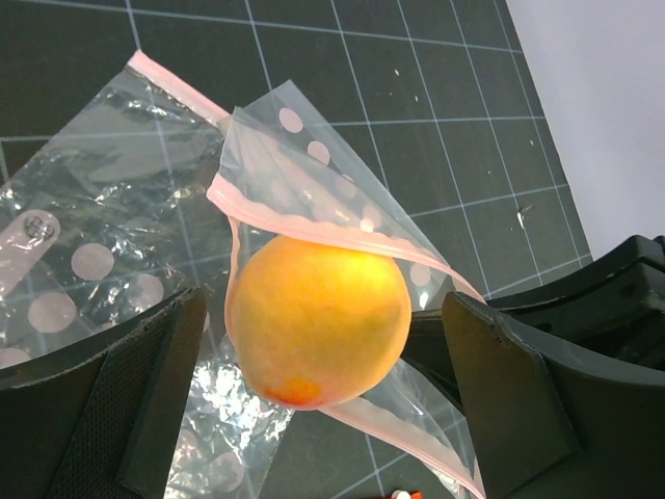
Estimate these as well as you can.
Quick one: depth of the orange peach (centimeters)? -> 15.0 cm
